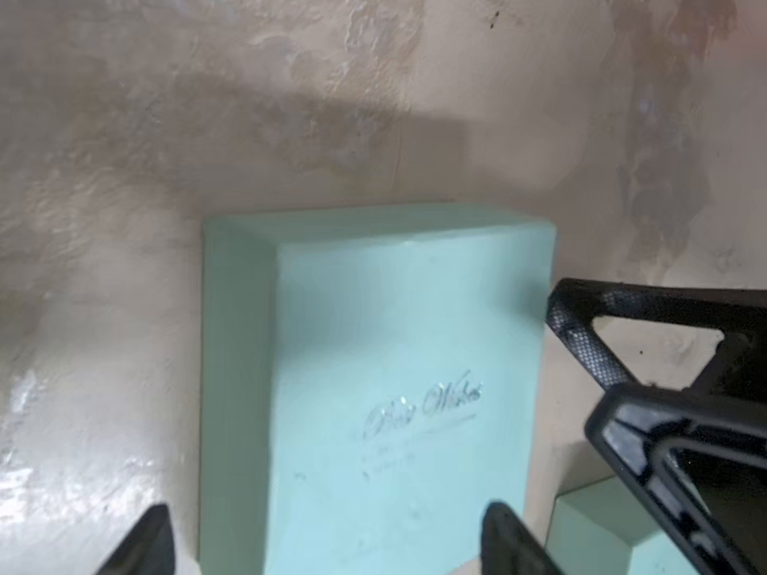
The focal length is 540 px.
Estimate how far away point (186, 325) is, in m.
0.13
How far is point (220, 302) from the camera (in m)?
0.12
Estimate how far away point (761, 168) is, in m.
0.32
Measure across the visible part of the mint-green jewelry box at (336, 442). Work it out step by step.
True size ≈ 9.3 cm
Edges: (200, 440), (532, 445)
Size in pixels = √((532 − 200)² + (445 − 440)²) = 332 px
